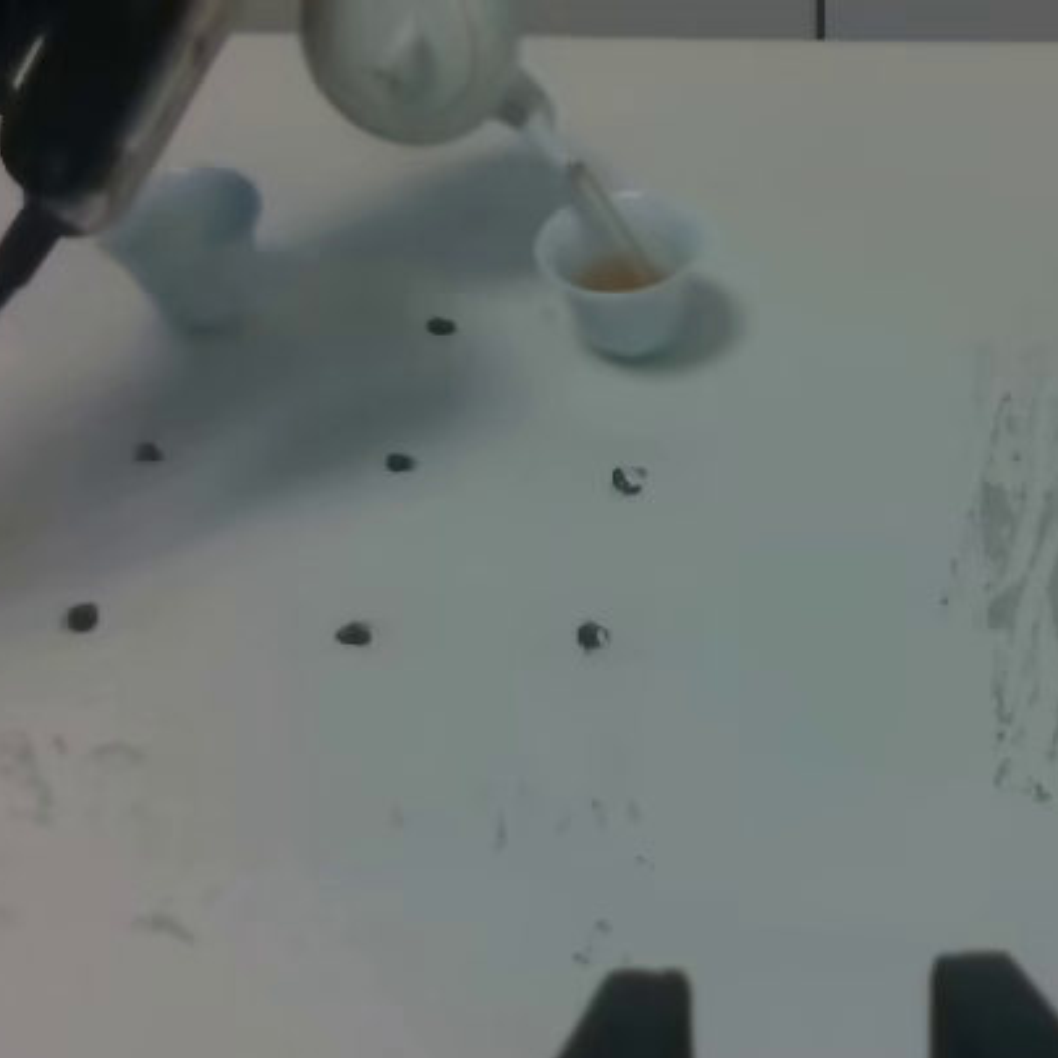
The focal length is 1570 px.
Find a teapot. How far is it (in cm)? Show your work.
Location: (412, 66)
Opposite edges: (312, 73), (519, 73)
Span in pixels = 519 - 312 = 207 px
Actual span ≈ 6.5 cm
Distance = focal length * actual span / span in pixels = 1570 * 6.5 / 207 = 49.3 cm
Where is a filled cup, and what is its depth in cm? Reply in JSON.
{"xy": [611, 276], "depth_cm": 55.5}
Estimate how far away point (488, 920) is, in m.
0.420
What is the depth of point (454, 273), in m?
0.606
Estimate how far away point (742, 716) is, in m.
0.459
